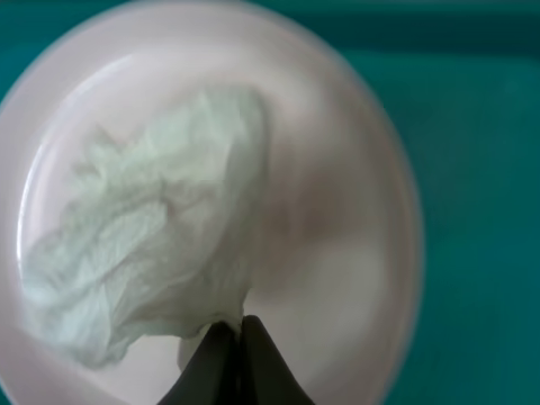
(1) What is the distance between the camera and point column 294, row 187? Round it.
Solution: 5 inches.
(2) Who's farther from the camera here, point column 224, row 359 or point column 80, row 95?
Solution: Point column 80, row 95.
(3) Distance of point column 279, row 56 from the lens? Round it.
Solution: 5 inches.
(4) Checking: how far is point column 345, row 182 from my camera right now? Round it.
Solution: 5 inches.
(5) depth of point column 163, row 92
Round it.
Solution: 5 inches.
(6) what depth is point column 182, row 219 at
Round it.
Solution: 5 inches.
